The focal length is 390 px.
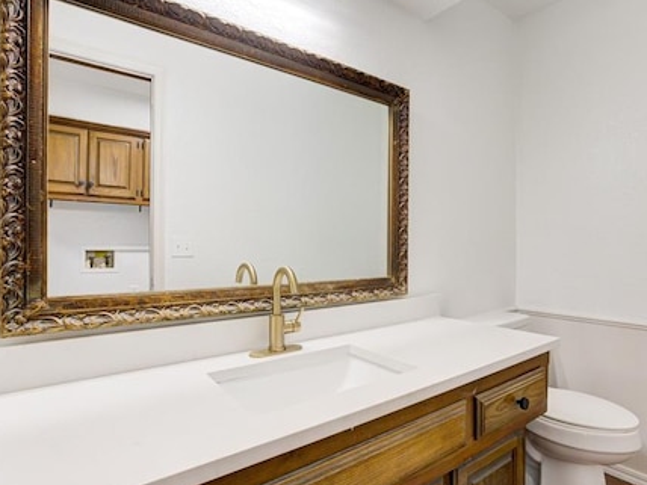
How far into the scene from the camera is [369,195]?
1.66 metres

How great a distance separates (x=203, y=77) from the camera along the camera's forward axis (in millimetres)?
1305

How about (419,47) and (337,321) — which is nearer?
(337,321)

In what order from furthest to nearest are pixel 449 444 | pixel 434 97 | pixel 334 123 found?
pixel 434 97
pixel 334 123
pixel 449 444

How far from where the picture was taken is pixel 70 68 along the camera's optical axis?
1.12 m

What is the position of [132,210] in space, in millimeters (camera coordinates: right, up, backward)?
(-518, 88, -1199)

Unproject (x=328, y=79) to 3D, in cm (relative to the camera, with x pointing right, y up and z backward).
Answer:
(4, 63, -155)

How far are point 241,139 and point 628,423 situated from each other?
1826 millimetres

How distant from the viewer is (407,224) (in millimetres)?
1753

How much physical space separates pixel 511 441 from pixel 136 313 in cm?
123

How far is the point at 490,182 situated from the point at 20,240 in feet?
6.64

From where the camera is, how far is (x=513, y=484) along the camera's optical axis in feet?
4.12

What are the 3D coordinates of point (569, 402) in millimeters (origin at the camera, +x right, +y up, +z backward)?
(1114, -724, -1622)

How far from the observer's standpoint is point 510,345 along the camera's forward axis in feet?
4.10

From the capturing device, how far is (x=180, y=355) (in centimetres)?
121

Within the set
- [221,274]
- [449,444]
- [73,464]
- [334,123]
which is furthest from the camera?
[334,123]

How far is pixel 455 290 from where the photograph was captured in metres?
1.96

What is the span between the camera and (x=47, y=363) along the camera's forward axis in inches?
41.3

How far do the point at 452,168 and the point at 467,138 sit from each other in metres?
0.22

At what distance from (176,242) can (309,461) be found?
754 mm

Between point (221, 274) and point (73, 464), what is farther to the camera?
point (221, 274)

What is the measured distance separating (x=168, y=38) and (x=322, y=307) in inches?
38.6

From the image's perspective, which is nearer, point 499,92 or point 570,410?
point 570,410
